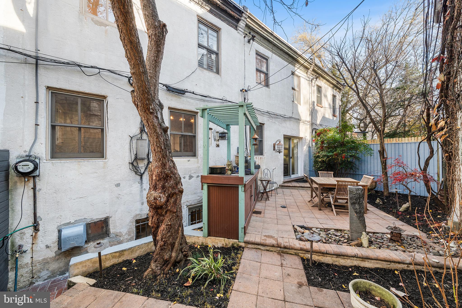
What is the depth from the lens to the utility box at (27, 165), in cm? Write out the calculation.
Edge pixels: (12, 166), (39, 166)
Physical size across the view ≈ 47.7 cm
Apparent size = 39 - 12 = 27 px
Focal length ≈ 150 px
Depth = focal length × physical size / apparent size = 150 × 47.7 / 27 = 265.0 cm
